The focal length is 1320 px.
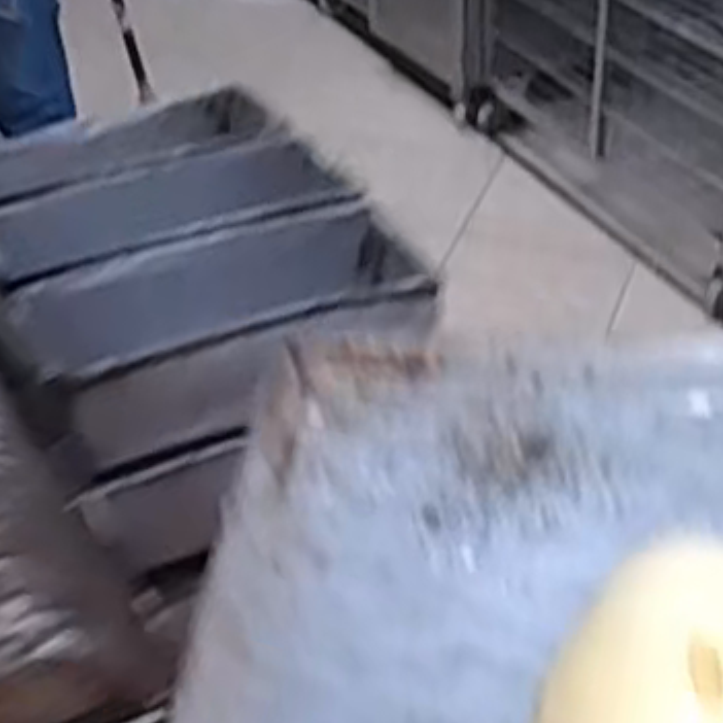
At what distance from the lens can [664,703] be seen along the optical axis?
0.297 metres

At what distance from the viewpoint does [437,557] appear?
40.9 centimetres

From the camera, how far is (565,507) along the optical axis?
1.361 ft

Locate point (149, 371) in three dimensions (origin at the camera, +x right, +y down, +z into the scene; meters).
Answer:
(-0.117, 0.006, 0.726)

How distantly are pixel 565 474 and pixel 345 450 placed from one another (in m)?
0.073

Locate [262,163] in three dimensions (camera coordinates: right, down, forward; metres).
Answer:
(-0.070, -0.138, 0.939)

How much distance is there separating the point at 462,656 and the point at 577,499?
66 millimetres

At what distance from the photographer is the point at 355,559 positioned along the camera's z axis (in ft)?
1.347

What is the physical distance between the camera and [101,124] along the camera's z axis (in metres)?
1.019

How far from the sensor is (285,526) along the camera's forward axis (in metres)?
0.420

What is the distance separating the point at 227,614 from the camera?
1.291 ft

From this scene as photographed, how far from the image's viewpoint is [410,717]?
37.2 centimetres

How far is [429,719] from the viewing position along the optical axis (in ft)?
1.216

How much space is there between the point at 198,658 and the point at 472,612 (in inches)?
3.25

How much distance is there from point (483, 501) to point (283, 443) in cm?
7.0

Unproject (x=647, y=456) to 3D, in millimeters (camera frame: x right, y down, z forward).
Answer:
(91, 30, 423)

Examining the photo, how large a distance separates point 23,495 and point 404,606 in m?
0.253
